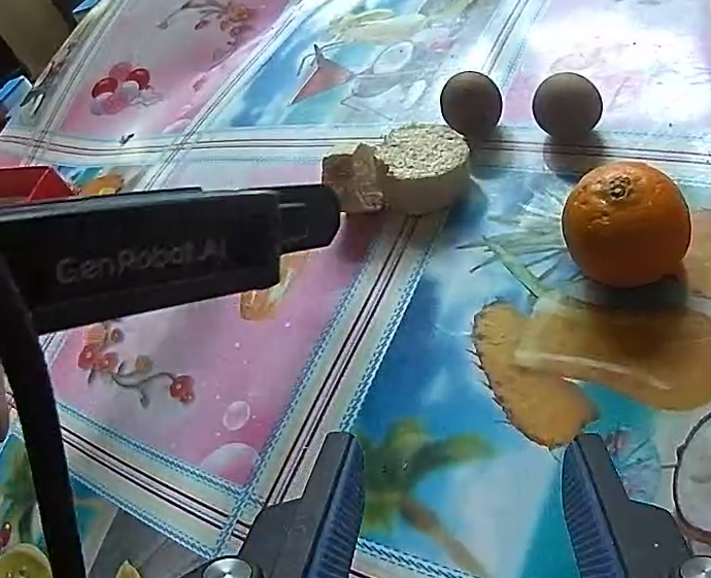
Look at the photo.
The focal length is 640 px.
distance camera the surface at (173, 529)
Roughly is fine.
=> 7 in
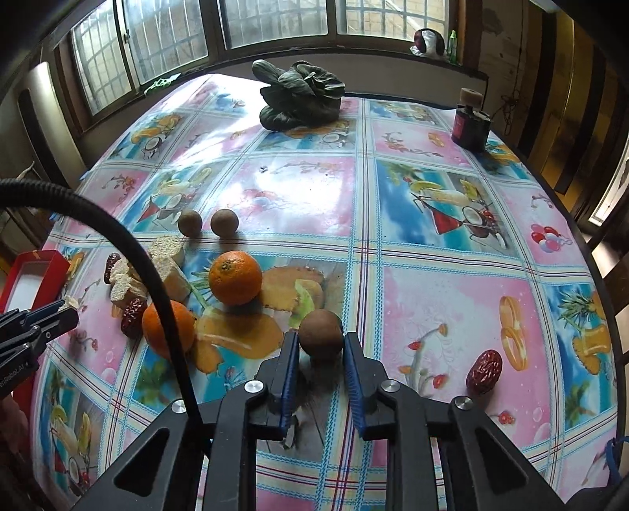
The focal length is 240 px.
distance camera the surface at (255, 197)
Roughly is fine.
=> 8 in
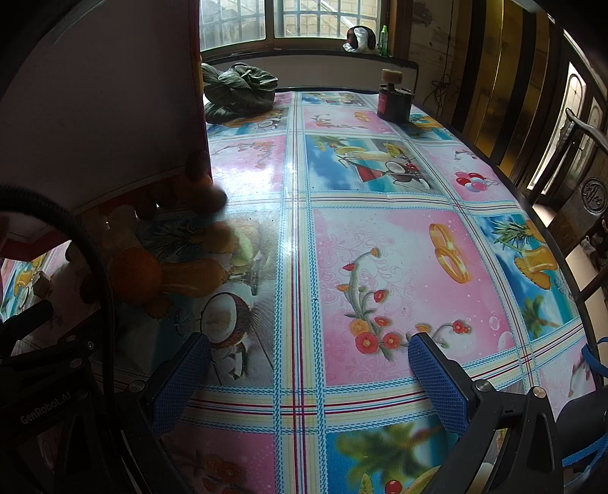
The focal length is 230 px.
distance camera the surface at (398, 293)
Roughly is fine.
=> 5 in
